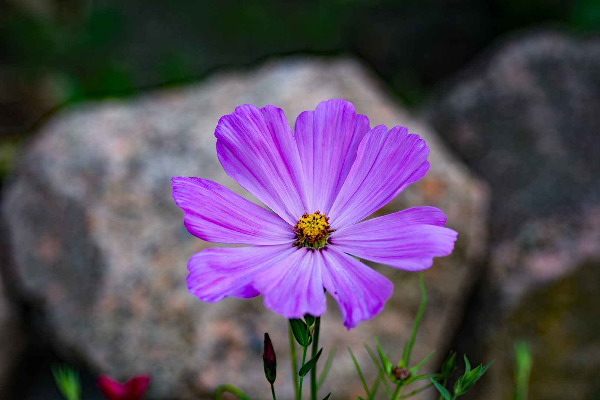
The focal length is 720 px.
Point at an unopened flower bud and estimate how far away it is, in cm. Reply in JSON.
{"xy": [269, 360], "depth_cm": 17.7}
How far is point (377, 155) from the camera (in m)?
0.19
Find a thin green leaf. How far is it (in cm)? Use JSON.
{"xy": [416, 320], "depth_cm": 20.2}
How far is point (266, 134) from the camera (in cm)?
19.6
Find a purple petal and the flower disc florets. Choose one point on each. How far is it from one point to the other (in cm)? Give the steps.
Purple petal: pixel (399, 238), depth ≈ 18.1 cm
Flower disc florets: pixel (312, 230), depth ≈ 19.7 cm
Gap in the image plane ≈ 2.1 cm
Depth gap = 19.7 − 18.1 = 1.6 cm
Total distance = √(gap in the image plane² + depth gap²) = √(2.1² + 1.6²) = 2.6 cm
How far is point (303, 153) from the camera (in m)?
0.20
